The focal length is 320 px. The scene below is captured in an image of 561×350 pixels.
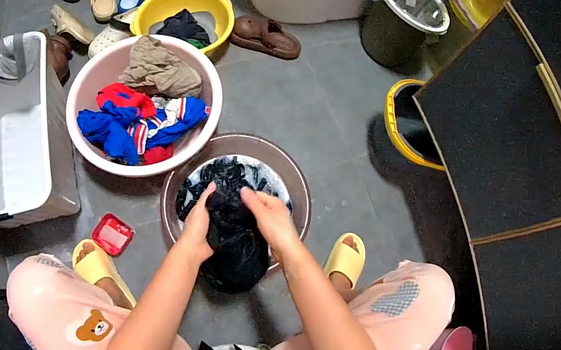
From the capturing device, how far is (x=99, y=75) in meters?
0.70

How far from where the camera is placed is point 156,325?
1.182 ft

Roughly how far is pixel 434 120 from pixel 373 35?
16.92 inches

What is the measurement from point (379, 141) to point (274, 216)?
2.024ft

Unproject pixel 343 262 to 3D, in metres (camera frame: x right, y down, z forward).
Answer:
(0.168, 0.225, 0.808)

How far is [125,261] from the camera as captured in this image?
714 mm

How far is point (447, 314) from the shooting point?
371 mm

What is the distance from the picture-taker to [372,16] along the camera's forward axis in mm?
948

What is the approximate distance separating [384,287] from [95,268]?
0.62 meters

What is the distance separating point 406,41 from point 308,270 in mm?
819

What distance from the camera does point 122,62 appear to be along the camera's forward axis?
28.68 inches

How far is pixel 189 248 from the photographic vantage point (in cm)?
44.7

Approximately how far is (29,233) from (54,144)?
255 millimetres

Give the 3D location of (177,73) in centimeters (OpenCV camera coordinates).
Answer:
(-25.0, -25.4, 74.4)

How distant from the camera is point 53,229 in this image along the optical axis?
0.66 meters

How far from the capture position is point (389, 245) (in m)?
0.88

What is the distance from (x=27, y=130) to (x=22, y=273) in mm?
735

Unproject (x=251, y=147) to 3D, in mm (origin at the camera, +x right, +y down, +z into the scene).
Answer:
(-71, -67, 794)
